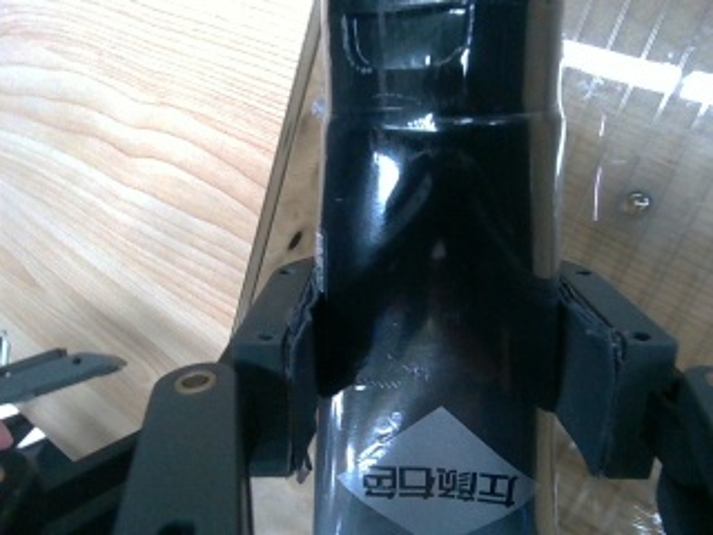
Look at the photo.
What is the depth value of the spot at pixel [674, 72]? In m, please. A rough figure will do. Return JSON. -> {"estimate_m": 0.13}
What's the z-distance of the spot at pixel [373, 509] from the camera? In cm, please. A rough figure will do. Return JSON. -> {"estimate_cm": 8}
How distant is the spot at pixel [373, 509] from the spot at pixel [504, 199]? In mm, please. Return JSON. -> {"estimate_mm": 55}
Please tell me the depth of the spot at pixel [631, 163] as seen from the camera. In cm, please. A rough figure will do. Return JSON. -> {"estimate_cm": 14}
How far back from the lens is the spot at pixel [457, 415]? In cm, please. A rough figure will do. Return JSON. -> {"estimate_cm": 8}
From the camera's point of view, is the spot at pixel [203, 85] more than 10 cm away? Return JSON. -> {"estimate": true}
